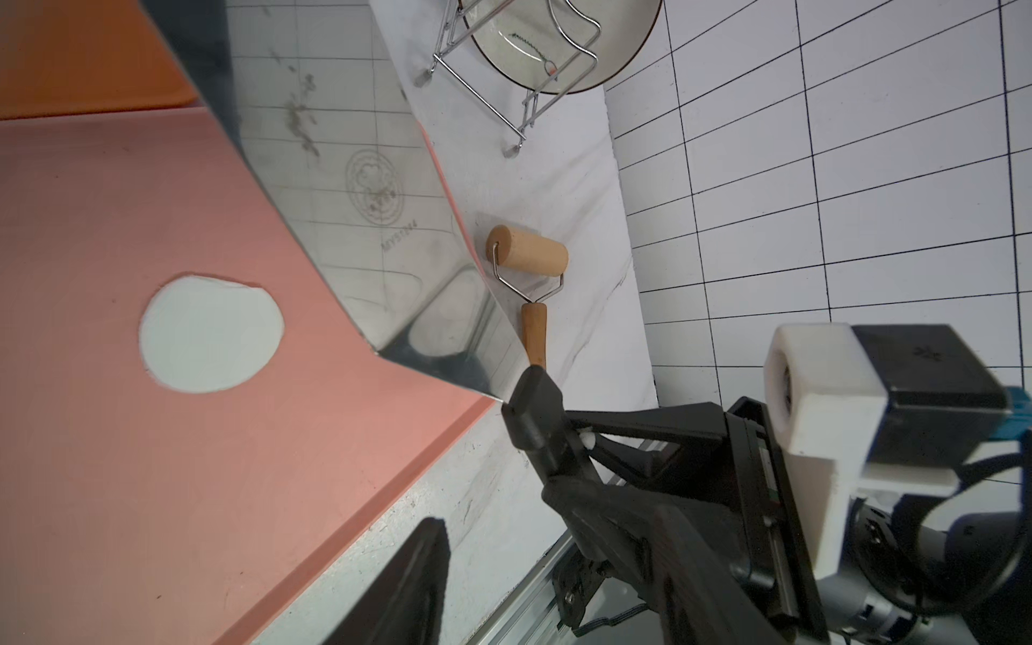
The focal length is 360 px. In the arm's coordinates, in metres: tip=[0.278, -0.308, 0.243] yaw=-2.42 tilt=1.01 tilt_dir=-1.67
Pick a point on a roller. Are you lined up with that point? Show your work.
Roller: pixel (527, 258)
Where the gripper would land, going straight down: (271, 437)
Gap right in the image: about 0.208 m
Gap up in the image: about 0.154 m
Image right, in the arm's axes = (cos(yaw), sin(yaw)) = (cos(-2.42), sin(-2.42)) = (-0.751, -0.661)
Image up, in the arm's axes = (-sin(yaw), cos(yaw)) = (0.661, -0.751)
Move = gap right * image right + gap up * image up = 0.208 * (-0.751, -0.661) + 0.154 * (0.661, -0.751) = (-0.054, -0.253) m
New position = tip + move = (0.278, -0.308) + (-0.054, -0.253) = (0.224, -0.561) m
Distance to move = sqrt((-0.054)^2 + (-0.253)^2) = 0.259 m
Lined up (within 0.02 m)? 0.259 >= 0.02, so no
